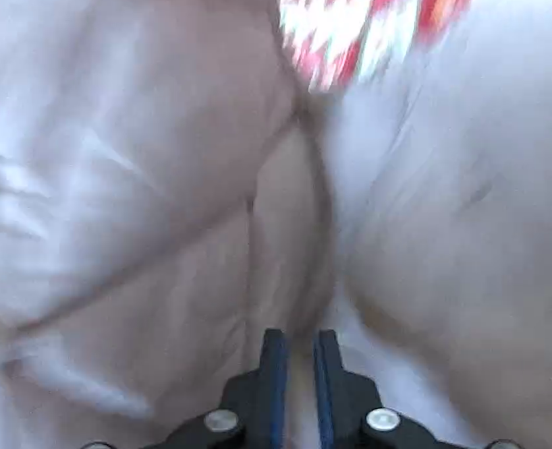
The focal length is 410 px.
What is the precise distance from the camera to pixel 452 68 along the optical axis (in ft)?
0.66

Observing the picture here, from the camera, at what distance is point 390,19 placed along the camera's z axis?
0.37m

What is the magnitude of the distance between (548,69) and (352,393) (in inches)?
6.44

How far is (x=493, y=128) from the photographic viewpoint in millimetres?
158

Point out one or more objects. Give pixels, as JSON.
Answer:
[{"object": "jacket", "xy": [103, 87]}]

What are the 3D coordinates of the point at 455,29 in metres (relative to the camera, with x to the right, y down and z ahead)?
(0.112, -0.125, 0.216)

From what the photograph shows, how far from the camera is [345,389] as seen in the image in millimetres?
79

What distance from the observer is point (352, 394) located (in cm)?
7.7

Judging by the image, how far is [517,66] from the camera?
6.25 inches

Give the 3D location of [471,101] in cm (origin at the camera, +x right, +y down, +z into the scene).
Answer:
(9.6, -6.2, 17.7)

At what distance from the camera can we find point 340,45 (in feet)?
1.51

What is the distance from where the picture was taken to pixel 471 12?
0.21m
